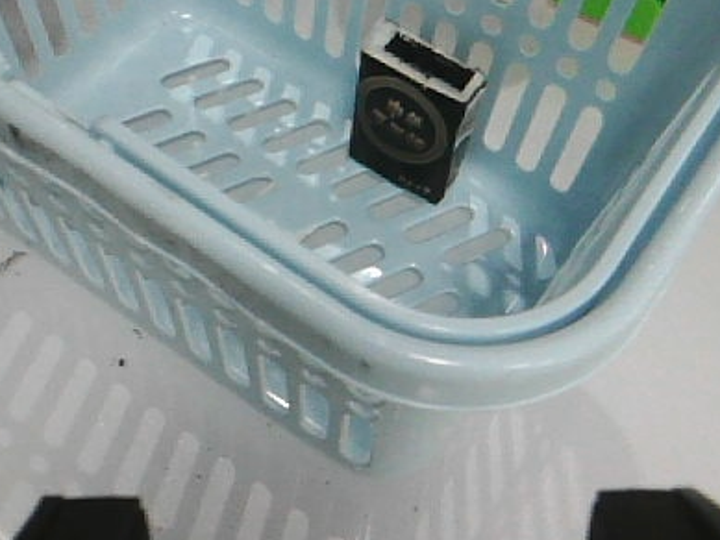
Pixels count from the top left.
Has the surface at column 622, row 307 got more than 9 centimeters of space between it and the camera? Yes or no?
Yes
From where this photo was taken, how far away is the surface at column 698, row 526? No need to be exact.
Approximately 10 centimeters
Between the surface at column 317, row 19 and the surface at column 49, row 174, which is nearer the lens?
The surface at column 49, row 174
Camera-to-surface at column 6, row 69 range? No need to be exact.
Approximately 25 centimeters
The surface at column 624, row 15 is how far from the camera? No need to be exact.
Approximately 36 centimeters
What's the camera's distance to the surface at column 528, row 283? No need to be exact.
Approximately 44 centimeters
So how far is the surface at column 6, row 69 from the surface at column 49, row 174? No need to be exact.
Approximately 3 centimeters
